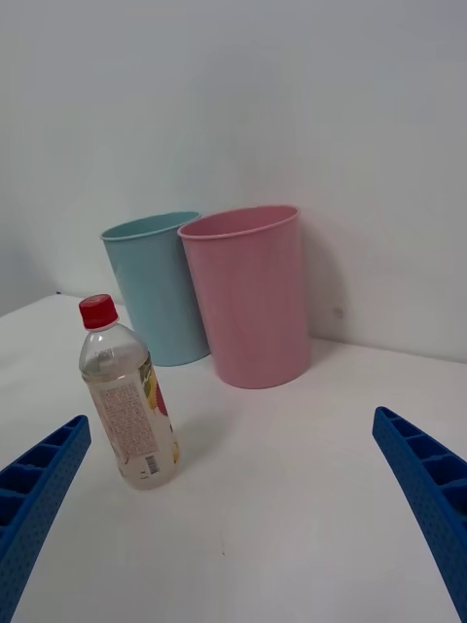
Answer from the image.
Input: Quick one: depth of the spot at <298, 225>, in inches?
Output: About 19.4 in.
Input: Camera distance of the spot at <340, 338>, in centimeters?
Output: The camera is 61.3 cm from the spot at <340, 338>.
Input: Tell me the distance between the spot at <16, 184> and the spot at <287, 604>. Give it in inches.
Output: About 43.3 in apart.
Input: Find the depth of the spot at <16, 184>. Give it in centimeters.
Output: It's roughly 100.6 cm from the lens.
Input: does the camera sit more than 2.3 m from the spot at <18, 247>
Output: no
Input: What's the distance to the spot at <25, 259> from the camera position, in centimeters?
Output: I'd say 116.5 cm.
